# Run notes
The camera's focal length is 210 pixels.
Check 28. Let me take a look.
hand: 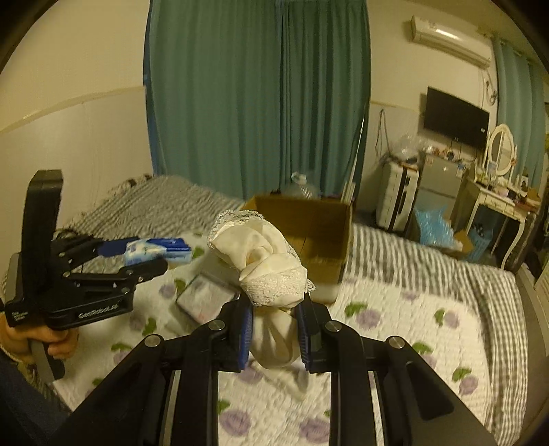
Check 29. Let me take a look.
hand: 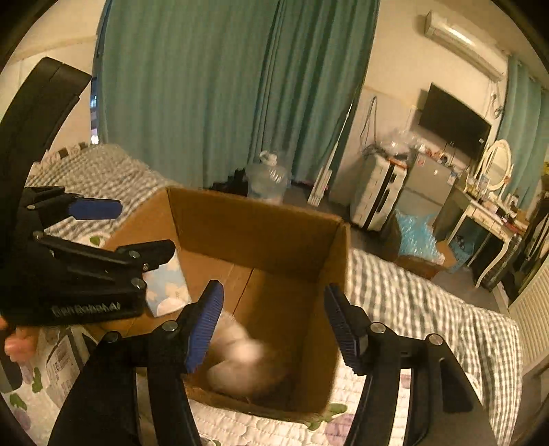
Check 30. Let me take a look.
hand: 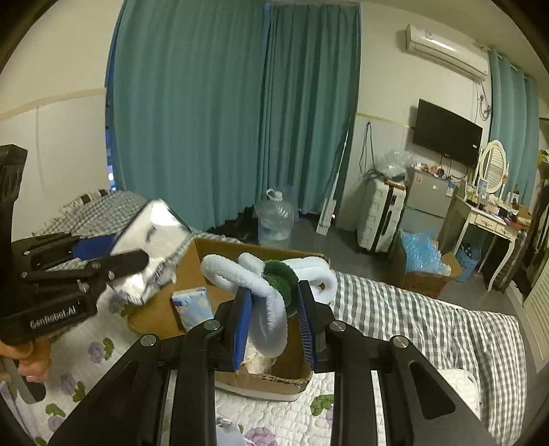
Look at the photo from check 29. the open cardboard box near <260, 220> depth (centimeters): 23
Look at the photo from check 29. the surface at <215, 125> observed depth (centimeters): 139
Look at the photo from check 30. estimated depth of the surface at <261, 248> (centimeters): 31
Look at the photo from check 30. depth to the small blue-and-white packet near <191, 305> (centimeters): 27
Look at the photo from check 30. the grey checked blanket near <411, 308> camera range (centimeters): 35
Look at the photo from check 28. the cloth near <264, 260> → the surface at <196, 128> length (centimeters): 135
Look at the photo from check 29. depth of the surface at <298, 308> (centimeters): 25
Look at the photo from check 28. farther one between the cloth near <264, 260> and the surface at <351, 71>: surface at <351, 71>
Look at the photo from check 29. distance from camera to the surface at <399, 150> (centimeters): 126
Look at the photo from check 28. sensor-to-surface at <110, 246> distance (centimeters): 19
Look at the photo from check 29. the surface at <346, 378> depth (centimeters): 19
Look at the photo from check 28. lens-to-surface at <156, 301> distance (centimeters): 38
